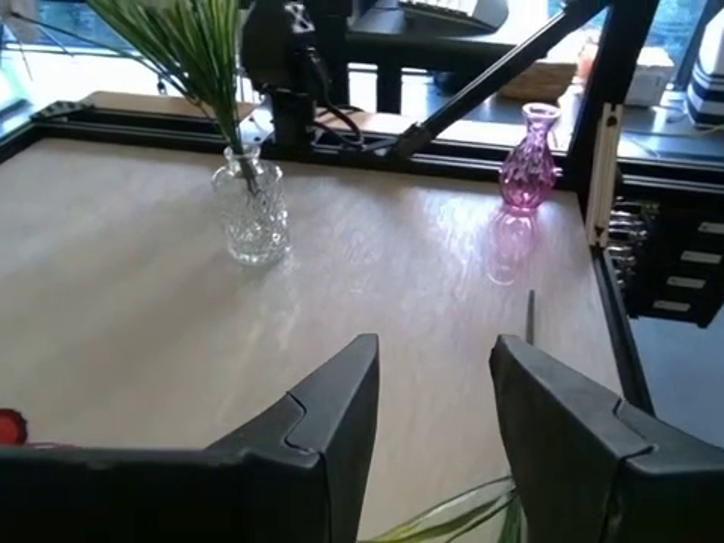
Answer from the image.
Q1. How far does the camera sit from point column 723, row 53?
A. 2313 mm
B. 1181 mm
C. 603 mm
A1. A

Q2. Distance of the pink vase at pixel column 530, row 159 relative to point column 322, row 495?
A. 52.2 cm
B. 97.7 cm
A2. A

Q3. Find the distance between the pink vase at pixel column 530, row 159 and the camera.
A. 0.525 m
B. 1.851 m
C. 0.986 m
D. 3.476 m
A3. A

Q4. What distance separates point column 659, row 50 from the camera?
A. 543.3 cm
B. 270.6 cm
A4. B

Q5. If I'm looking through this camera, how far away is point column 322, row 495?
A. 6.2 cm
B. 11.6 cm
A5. A

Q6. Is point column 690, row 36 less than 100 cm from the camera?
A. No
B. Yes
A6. A

